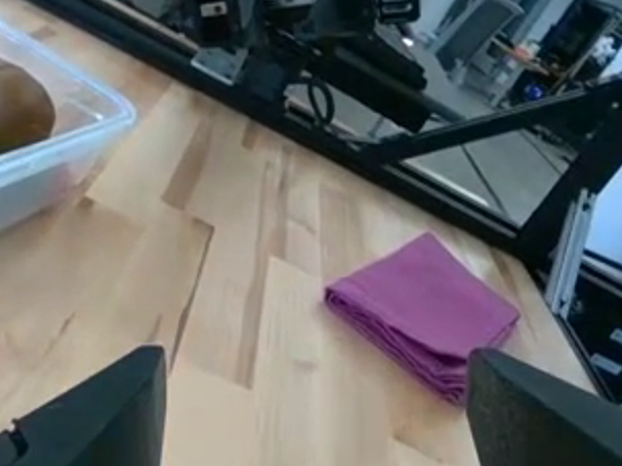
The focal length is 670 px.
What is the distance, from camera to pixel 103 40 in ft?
2.290

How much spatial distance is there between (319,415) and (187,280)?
10.2cm

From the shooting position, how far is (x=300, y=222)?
20.23 inches

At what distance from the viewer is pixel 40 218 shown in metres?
0.336

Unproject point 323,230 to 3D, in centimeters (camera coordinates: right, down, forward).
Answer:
(0.9, -0.1, 52.9)

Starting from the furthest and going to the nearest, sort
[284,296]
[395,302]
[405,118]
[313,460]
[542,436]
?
[405,118], [395,302], [284,296], [313,460], [542,436]

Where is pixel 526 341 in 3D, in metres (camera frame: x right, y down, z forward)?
(0.190, 0.097, 0.602)

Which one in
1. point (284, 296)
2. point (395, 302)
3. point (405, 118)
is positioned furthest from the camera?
point (405, 118)

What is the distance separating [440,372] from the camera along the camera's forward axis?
432mm

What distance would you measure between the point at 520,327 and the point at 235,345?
1.180 ft

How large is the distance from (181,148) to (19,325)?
0.257m

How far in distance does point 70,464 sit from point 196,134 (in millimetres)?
499

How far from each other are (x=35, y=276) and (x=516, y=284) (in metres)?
0.542

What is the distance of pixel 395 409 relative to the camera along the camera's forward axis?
0.377 meters

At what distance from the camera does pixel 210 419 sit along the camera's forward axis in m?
0.292

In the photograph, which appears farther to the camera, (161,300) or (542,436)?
(161,300)

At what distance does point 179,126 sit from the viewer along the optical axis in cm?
54.4

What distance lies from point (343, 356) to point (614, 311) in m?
0.575

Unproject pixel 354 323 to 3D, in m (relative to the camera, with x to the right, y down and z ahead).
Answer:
(0.027, 0.059, 0.433)

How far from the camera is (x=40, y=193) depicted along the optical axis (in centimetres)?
33.7

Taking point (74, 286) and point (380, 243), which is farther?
point (380, 243)

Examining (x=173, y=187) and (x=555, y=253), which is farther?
(x=555, y=253)

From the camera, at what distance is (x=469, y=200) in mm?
786
